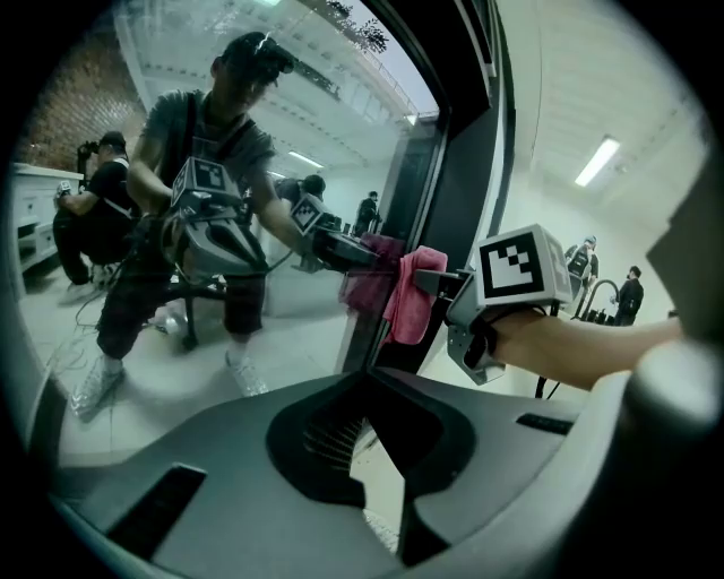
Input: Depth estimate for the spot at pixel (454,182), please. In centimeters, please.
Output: 27.4 cm
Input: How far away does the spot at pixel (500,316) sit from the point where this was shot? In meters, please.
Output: 0.134 m
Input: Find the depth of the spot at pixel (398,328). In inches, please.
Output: 10.4 in
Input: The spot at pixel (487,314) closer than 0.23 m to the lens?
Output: yep
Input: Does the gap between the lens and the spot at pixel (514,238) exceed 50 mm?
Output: yep
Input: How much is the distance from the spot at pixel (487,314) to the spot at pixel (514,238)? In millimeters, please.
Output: 73 mm
